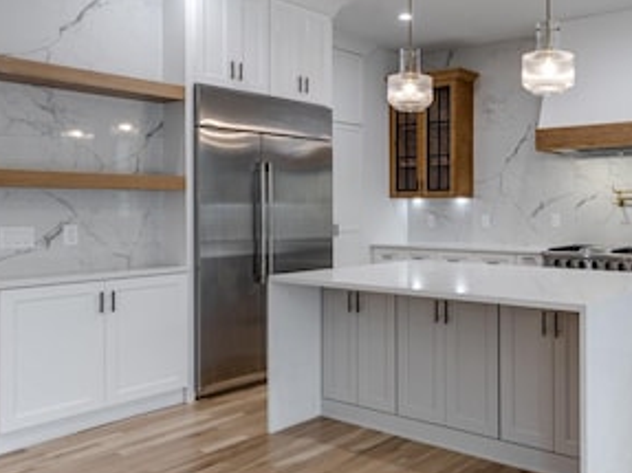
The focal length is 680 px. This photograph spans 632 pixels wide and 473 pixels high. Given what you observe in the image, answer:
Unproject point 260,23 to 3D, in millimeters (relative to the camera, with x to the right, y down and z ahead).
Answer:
(-351, -1476, 4792)

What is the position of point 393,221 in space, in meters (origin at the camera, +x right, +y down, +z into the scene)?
(0.80, -0.16, 6.89)

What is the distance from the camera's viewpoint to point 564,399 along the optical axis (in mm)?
2896

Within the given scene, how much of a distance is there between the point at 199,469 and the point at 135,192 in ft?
6.31

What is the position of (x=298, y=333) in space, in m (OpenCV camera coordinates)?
(-0.07, 0.53, 3.91)

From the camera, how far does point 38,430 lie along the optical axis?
3951 millimetres

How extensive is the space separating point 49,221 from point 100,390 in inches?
39.4

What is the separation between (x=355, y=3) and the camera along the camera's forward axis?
5.26 meters

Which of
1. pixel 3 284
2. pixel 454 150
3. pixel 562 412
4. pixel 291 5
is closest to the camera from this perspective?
pixel 562 412

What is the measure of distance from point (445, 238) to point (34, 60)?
3.94m

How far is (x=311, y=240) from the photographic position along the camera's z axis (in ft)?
16.9

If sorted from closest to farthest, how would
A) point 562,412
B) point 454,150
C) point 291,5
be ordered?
point 562,412 → point 291,5 → point 454,150

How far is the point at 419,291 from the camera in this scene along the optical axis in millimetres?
2976

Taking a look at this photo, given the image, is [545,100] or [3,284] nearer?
[3,284]

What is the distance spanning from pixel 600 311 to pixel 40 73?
3049 mm

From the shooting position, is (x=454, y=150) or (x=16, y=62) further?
(x=454, y=150)

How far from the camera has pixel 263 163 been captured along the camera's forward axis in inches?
190

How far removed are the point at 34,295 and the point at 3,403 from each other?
530mm

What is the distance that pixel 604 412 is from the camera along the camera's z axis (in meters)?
2.55

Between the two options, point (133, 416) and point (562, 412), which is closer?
point (562, 412)

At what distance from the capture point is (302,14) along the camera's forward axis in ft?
16.6

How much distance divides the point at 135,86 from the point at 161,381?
174 cm

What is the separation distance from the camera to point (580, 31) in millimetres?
5147
